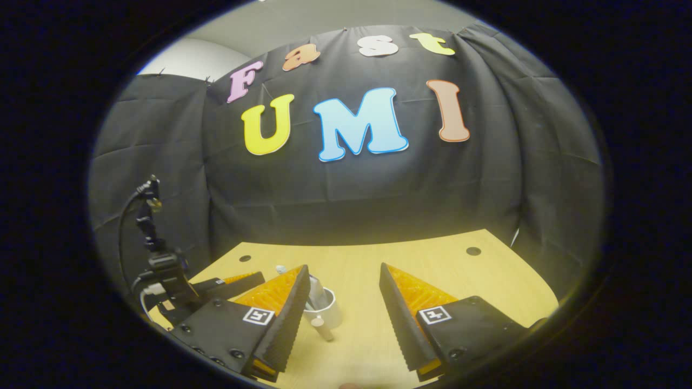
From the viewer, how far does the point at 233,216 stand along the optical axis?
2.733 feet

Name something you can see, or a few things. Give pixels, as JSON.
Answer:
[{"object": "stand", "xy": [154, 243]}]

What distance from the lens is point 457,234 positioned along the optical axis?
550 mm

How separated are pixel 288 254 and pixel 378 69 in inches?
35.73

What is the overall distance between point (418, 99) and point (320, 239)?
75.7cm

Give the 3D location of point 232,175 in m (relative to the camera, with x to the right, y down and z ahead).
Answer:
(-0.615, -0.148, 0.774)

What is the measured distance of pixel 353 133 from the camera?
1.956 feet

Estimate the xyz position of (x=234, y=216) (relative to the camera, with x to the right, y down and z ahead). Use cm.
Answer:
(-63.3, 10.9, 82.8)

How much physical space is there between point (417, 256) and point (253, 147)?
33.65 inches

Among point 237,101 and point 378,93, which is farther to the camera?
point 237,101

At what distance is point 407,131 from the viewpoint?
21.32 inches

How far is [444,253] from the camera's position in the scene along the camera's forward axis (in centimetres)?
45.8

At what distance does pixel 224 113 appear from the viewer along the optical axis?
28.23 inches

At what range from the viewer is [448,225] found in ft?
1.94

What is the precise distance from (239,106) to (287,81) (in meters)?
0.32

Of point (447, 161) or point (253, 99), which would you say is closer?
point (447, 161)

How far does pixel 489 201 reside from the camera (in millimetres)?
520
